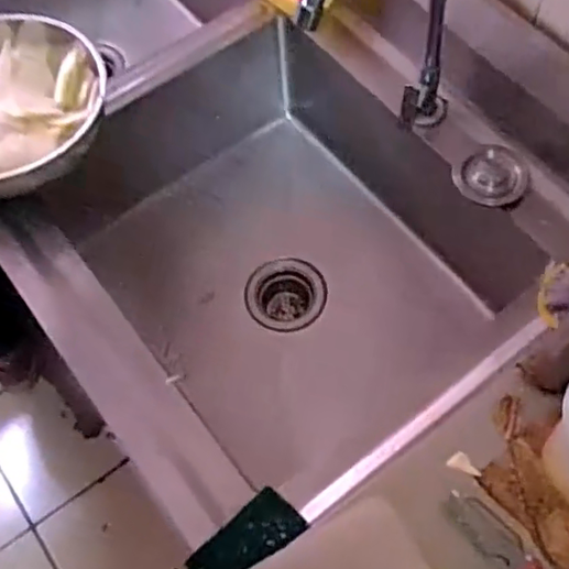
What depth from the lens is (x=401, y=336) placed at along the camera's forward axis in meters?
0.92

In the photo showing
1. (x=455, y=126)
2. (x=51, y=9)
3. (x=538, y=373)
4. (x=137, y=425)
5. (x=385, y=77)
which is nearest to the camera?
(x=538, y=373)

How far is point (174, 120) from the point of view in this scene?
0.97 metres

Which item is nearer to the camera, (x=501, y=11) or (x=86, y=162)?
(x=501, y=11)

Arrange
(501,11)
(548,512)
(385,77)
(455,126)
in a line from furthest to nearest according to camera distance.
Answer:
1. (385,77)
2. (455,126)
3. (501,11)
4. (548,512)

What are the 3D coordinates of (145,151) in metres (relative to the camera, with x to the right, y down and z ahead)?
(-0.189, -0.182, 0.954)

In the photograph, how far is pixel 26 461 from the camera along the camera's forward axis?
148.9 cm

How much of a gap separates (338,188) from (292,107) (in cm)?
16.4

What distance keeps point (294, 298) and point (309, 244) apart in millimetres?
92

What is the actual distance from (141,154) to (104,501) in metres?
0.82

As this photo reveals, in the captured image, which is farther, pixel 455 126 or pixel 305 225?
pixel 305 225

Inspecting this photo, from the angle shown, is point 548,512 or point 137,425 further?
point 137,425

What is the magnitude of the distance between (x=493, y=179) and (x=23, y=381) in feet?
4.00

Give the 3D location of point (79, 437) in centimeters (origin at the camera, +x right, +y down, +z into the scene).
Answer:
(-46.4, 35.2, 155.6)

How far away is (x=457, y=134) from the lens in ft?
2.74

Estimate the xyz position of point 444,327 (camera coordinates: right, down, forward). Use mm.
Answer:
(217, 59, 907)

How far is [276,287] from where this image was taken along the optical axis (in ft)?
3.38

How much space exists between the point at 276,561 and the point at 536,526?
0.20m

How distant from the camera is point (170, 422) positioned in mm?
667

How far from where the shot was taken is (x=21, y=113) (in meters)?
0.80

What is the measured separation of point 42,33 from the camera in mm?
870

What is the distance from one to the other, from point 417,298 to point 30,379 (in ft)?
3.39

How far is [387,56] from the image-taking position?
919 mm
